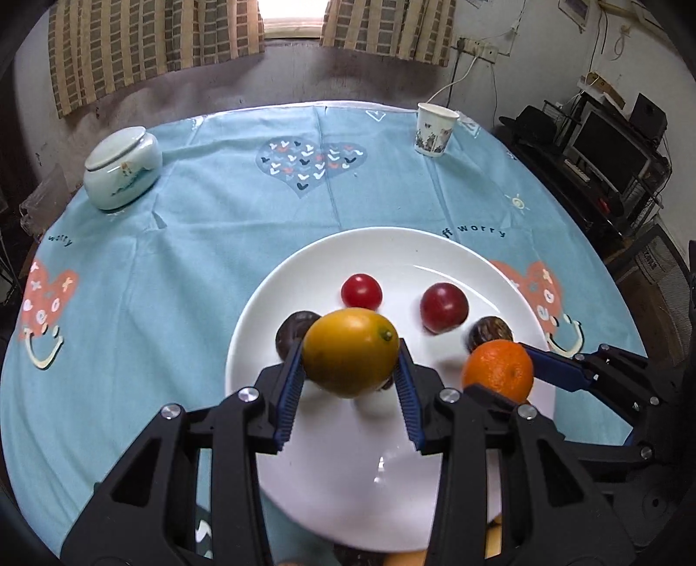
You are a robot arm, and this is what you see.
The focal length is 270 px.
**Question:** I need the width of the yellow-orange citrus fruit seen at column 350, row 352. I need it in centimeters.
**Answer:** I'd say 3.8 centimeters.

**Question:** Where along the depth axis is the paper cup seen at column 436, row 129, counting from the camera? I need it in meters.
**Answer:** The depth is 0.369 meters.

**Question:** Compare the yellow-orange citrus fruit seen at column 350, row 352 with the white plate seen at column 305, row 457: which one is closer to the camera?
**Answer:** Should be the yellow-orange citrus fruit.

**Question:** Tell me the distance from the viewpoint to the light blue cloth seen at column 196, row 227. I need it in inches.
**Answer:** Close to 10.3 inches.

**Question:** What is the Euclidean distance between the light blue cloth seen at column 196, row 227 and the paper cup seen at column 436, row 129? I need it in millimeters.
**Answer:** I get 376 millimeters.

